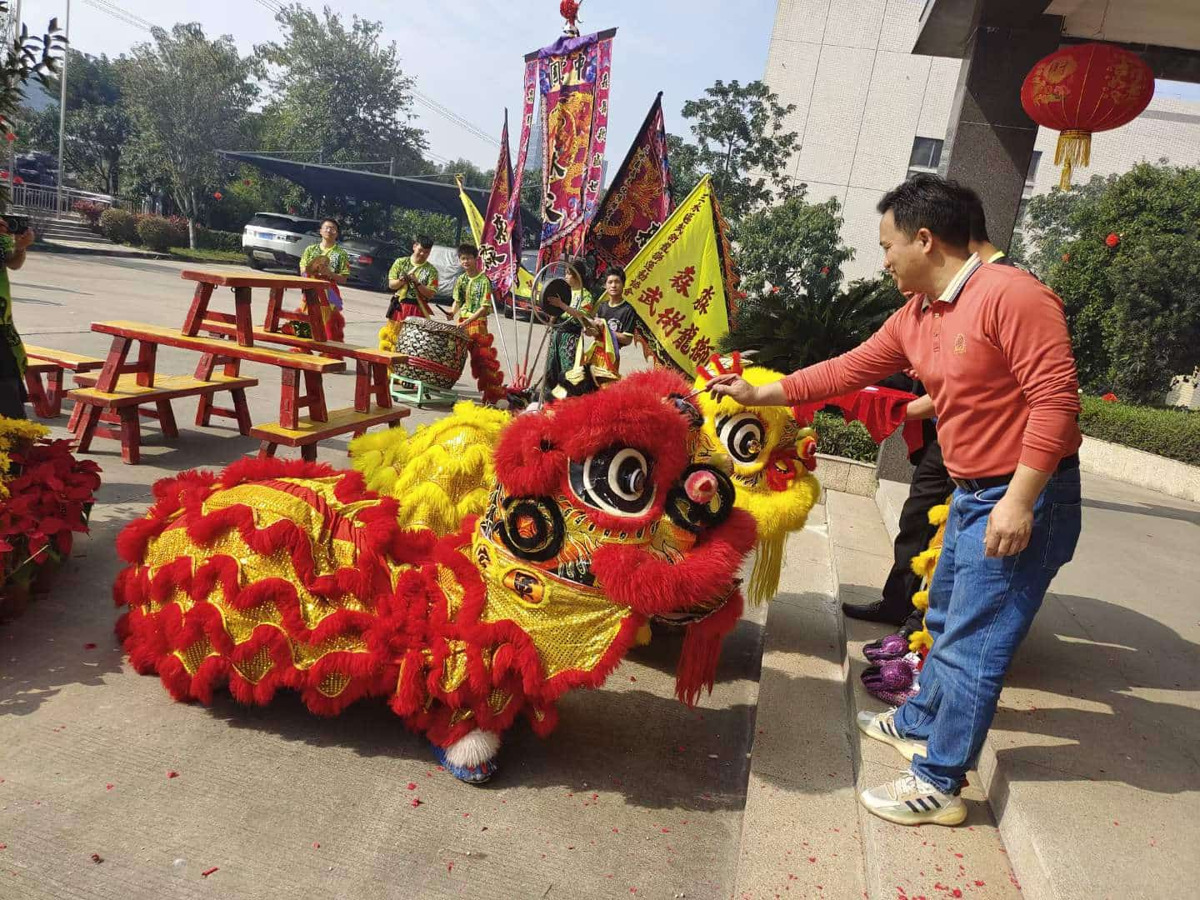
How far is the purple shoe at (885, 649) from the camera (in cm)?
319.7
